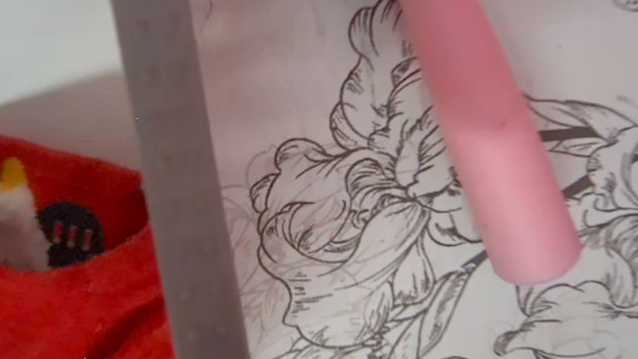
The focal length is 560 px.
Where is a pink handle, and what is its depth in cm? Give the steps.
Location: (487, 123)
Endpoints: (436, 112), (514, 81)
Apparent span = √((514 - 436)² + (112 - 81)²) = 84 px
Physical span ≈ 2.1 cm
Distance from the camera = focal length × physical span / apparent span = 560 × 2.1 / 84 = 14.0 cm
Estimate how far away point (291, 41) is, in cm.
16.8
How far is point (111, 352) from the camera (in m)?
0.13
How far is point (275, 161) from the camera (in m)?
0.17
